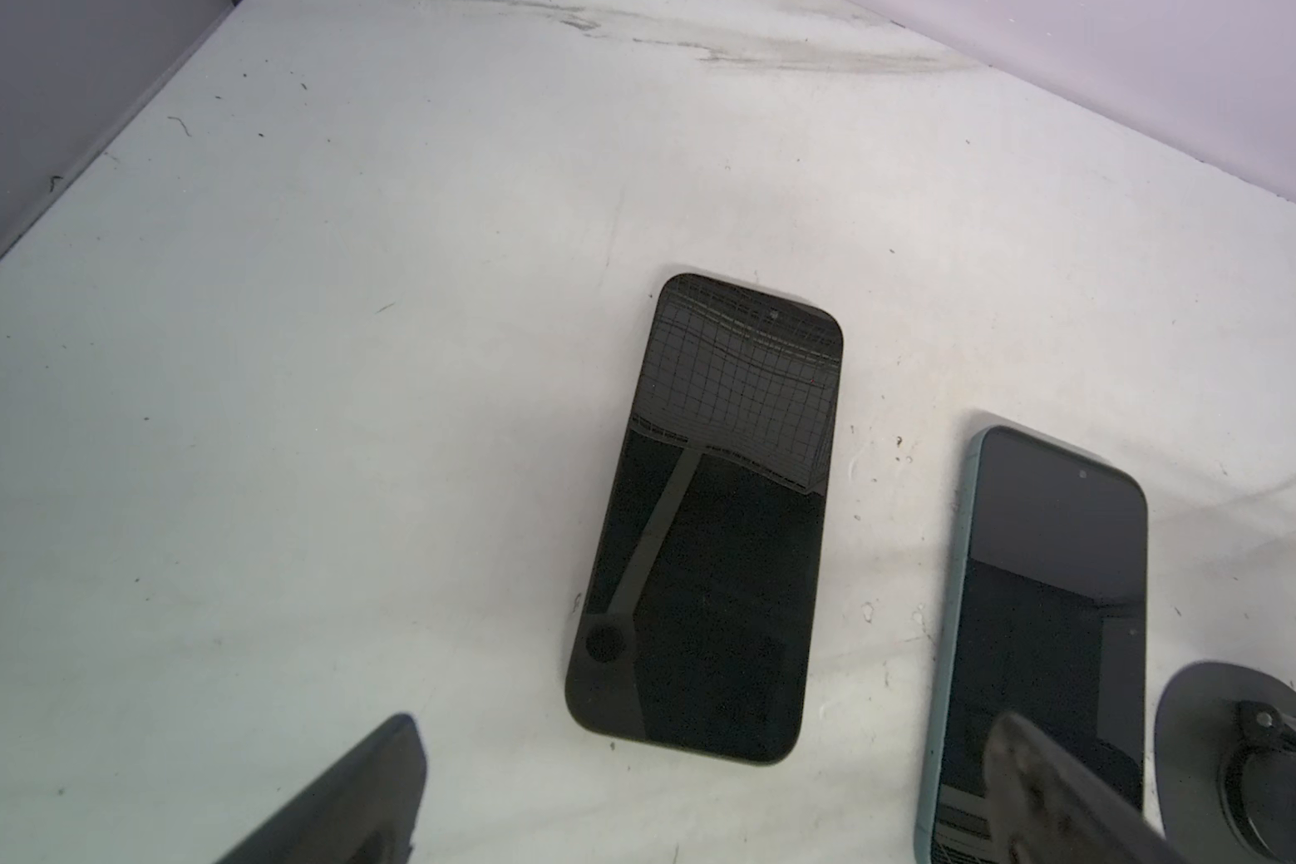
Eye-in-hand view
Question: How wide is the dark phone located at x=706, y=527 from the gripper's point of view in inches? Digits only.
Answer: 2.9

Question: Can you estimate how long the dark phone located at x=706, y=527 is in inches? Digits only.
Answer: 5.9

Question: How far away from the viewer does the table located at x=894, y=545 sit in inches? Digits only.
Answer: 8.0

